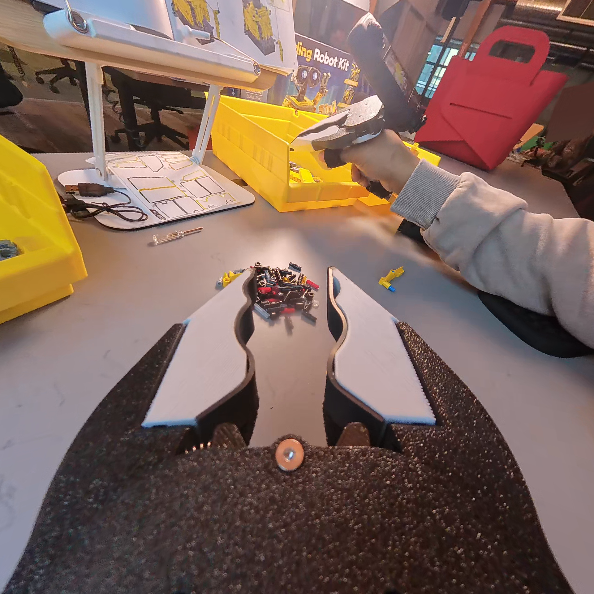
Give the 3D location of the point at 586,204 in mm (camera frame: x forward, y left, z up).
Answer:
(1438, -1670, 536)

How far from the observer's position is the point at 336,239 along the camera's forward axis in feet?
1.276

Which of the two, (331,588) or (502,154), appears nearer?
(331,588)

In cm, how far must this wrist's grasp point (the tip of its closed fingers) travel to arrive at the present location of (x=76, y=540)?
12.9

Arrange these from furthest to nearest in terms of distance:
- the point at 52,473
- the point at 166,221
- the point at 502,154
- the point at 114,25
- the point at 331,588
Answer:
the point at 502,154, the point at 166,221, the point at 114,25, the point at 52,473, the point at 331,588

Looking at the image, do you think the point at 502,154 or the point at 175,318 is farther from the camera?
the point at 502,154

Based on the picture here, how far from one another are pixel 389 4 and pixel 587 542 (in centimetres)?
85.7

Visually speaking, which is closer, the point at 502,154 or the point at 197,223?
the point at 197,223

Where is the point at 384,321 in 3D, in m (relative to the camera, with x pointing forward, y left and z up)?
(0.095, -0.033, -0.010)

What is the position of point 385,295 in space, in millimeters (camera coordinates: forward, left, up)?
(314, -112, 2)

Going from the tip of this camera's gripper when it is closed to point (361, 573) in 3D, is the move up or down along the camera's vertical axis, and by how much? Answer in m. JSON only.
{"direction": "down", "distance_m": 0.057}

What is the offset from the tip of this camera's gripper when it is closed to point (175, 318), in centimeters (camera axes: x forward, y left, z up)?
(6.5, 10.6, -3.3)

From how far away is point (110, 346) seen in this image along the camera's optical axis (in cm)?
18.5

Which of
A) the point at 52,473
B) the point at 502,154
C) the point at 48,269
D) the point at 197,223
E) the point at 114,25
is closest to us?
the point at 52,473

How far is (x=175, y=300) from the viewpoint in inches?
9.08

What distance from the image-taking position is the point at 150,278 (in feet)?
0.797

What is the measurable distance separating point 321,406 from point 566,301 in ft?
1.044

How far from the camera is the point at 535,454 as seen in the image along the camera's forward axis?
8.00 inches

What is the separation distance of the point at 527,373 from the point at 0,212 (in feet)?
1.724

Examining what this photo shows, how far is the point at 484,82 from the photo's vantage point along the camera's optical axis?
0.773 metres

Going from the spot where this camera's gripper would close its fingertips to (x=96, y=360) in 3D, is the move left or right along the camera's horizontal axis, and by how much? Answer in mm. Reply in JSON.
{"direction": "left", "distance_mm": 142}

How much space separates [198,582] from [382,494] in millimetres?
33

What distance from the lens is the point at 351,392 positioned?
6.9cm

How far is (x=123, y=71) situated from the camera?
1258mm

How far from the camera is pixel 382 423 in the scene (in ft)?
0.206

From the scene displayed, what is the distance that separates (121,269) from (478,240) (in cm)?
41.1

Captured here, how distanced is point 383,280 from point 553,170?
3.392m
